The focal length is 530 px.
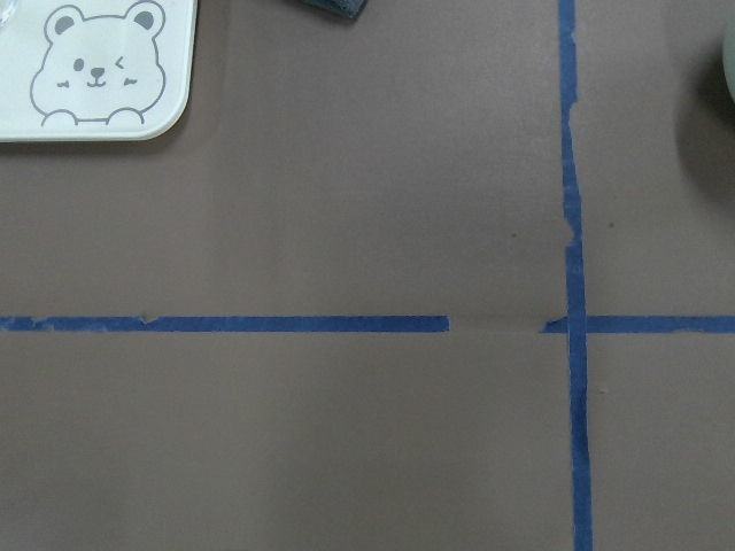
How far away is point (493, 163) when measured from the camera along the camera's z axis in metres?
0.321

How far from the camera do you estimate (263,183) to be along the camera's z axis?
34.2 cm

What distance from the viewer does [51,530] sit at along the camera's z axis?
338 mm

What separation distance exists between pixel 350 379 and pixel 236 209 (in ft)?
0.431

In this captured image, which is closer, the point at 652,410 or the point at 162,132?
the point at 652,410

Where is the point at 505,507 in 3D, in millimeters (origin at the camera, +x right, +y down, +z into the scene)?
(77, 132, 298)

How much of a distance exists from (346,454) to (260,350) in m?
0.082

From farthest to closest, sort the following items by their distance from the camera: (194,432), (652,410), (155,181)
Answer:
(155,181), (194,432), (652,410)

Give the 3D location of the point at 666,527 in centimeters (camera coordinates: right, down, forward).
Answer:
(16.0, 13.7, 28.5)

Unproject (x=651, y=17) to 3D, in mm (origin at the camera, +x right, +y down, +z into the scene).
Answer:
(169, -154, 317)

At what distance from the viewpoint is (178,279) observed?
1.127 ft

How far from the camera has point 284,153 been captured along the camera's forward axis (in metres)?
0.343

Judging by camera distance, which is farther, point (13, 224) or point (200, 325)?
point (13, 224)

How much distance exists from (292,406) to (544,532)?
0.160 m

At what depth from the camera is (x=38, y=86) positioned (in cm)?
37.5

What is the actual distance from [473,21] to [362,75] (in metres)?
0.077

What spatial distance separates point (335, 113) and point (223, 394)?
0.191m

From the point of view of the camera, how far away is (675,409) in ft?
0.954

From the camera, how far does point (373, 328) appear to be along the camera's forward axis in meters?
0.321

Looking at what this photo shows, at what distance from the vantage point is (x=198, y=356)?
0.336 m

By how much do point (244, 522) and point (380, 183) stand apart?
223 mm

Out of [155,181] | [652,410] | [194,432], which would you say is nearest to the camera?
[652,410]

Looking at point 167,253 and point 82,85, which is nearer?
point 167,253
